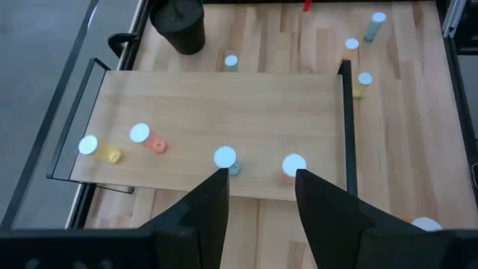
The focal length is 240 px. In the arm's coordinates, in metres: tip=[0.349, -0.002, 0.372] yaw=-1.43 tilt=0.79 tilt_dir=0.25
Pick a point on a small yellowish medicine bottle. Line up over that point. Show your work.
Small yellowish medicine bottle: pixel (107, 153)
Where the gripper would land: (268, 230)
Gap right in the picture ≈ -0.227 m
Gap up in the picture ≈ 0.096 m
Picture right, in the arm's axes = (cos(yaw), sin(yaw)) = (cos(-1.43), sin(-1.43)) = (0.140, -0.990)
Picture up, in the arm's axes = (-sin(yaw), cos(yaw)) = (0.990, 0.140)
Move = gap right × picture right + gap up × picture up = -0.227 × (0.140, -0.990) + 0.096 × (0.990, 0.140) = (0.063, 0.238) m
Target = tip + move = (0.349, -0.002) + (0.063, 0.238) = (0.412, 0.236) m
Length of the move = √(0.063² + 0.238²) = 0.246 m
Lined up already (within 0.02 m)? 0.246 ≥ 0.02, so no
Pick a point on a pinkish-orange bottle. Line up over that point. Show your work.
Pinkish-orange bottle: pixel (143, 137)
Where the gripper would land: (268, 230)
Gap right in the picture ≈ -0.150 m
Gap up in the picture ≈ 0.098 m
Picture right, in the arm's axes = (cos(yaw), sin(yaw)) = (cos(-1.43), sin(-1.43)) = (0.140, -0.990)
Picture up, in the arm's axes = (-sin(yaw), cos(yaw)) = (0.990, 0.140)
Move = gap right × picture right + gap up × picture up = -0.150 × (0.140, -0.990) + 0.098 × (0.990, 0.140) = (0.076, 0.162) m
Target = tip + move = (0.349, -0.002) + (0.076, 0.162) = (0.425, 0.160) m
Length of the move = √(0.076² + 0.162²) = 0.179 m
Lined up already (within 0.02 m)? 0.179 ≥ 0.02, so no
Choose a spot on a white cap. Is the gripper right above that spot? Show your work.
White cap: pixel (294, 163)
Where the gripper would land: (268, 230)
Gap right in the picture ≈ 0.034 m
Gap up in the picture ≈ 0.059 m
Picture right, in the arm's axes = (cos(yaw), sin(yaw)) = (cos(-1.43), sin(-1.43)) = (0.140, -0.990)
Picture up, in the arm's axes = (-sin(yaw), cos(yaw)) = (0.990, 0.140)
Move = gap right × picture right + gap up × picture up = 0.034 × (0.140, -0.990) + 0.059 × (0.990, 0.140) = (0.063, -0.025) m
Target = tip + move = (0.349, -0.002) + (0.063, -0.025) = (0.412, -0.027) m
Length of the move = √(0.063² + (-0.025)²) = 0.068 m
Lined up (within 0.02 m)? 0.068 ≥ 0.02, so no
